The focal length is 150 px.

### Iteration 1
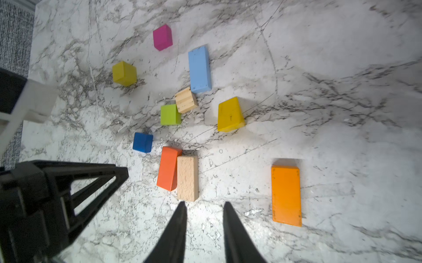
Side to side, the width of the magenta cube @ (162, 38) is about 3.4 cm.

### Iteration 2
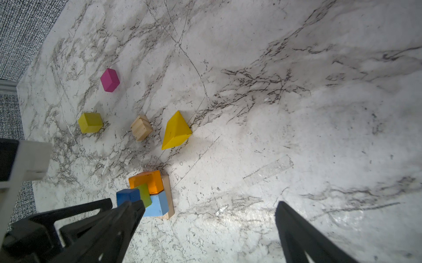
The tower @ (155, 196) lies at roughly 21.2 cm from the camera.
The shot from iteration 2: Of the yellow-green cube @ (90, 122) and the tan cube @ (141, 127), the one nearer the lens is the tan cube.
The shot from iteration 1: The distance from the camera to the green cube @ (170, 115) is 23.4 cm.
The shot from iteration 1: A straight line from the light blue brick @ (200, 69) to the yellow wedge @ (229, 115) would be 8.5 cm long.
